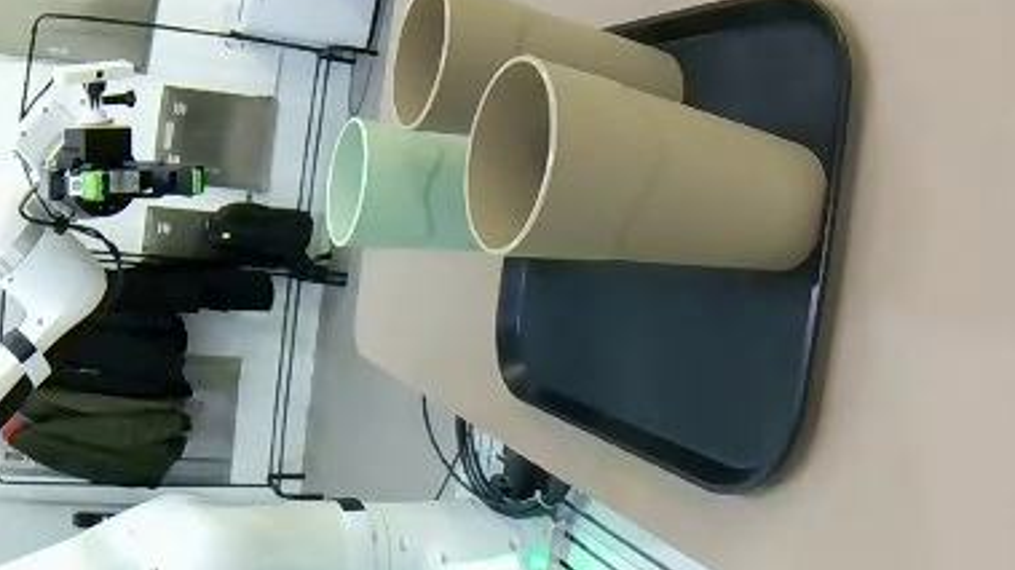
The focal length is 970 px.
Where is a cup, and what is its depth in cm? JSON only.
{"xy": [461, 36], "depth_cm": 47.8}
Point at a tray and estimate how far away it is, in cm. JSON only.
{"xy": [684, 365], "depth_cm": 54.3}
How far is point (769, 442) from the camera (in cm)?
47.4
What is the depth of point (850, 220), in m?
0.432
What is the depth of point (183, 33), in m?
3.933
